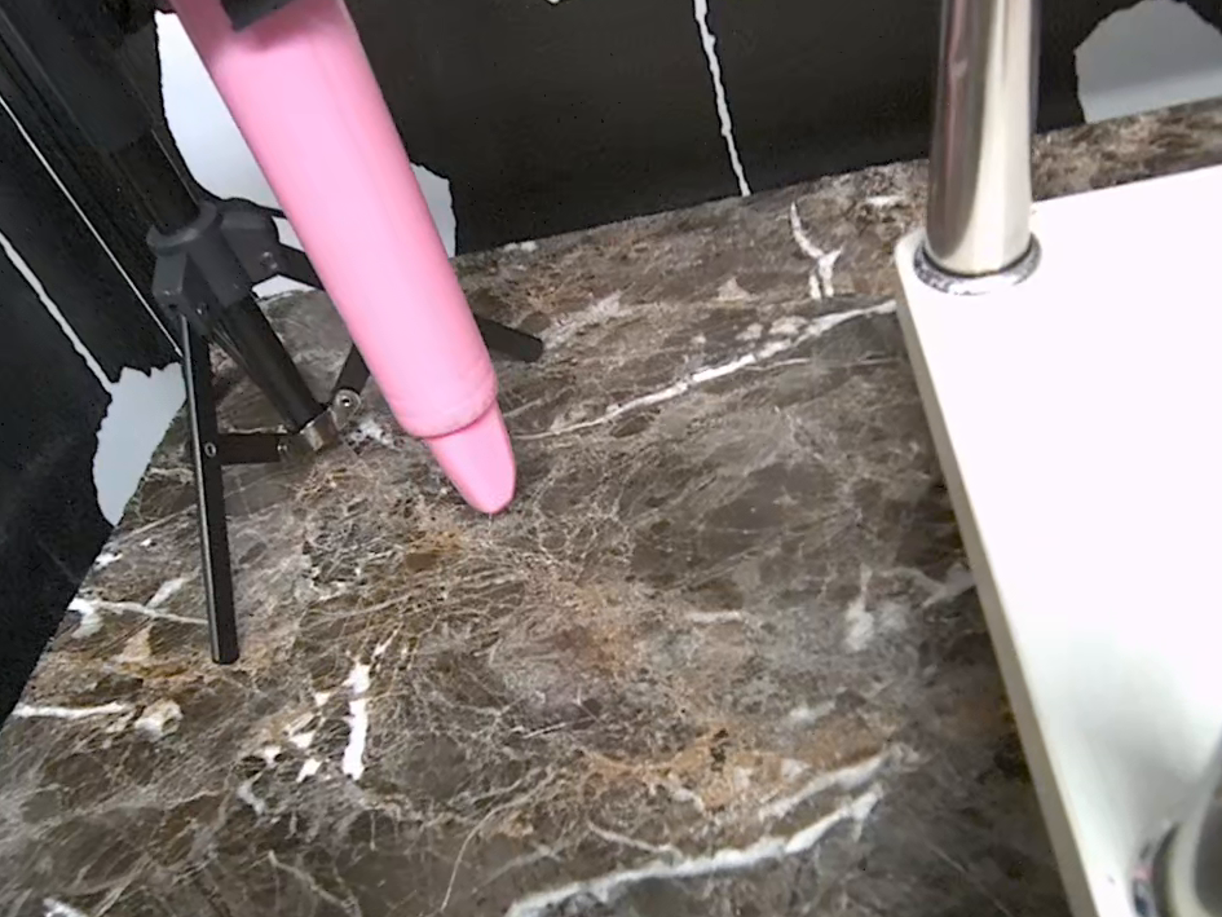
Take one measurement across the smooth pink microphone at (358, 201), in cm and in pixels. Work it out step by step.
True size ~ 3.0 cm
Edge pixels: (299, 234), (411, 173)
Size in pixels = sqrt((411 - 299)**2 + (234 - 173)**2) = 128 px
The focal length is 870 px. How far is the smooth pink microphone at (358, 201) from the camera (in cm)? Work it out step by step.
Depth = focal length * true size / size in pixels = 870 * 3.0 / 128 = 20.4 cm
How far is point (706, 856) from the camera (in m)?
0.21
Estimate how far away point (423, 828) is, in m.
0.23
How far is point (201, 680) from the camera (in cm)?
28.2
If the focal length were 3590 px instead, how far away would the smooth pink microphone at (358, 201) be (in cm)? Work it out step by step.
Depth = focal length * true size / size in pixels = 3590 * 3.0 / 128 = 84.1 cm
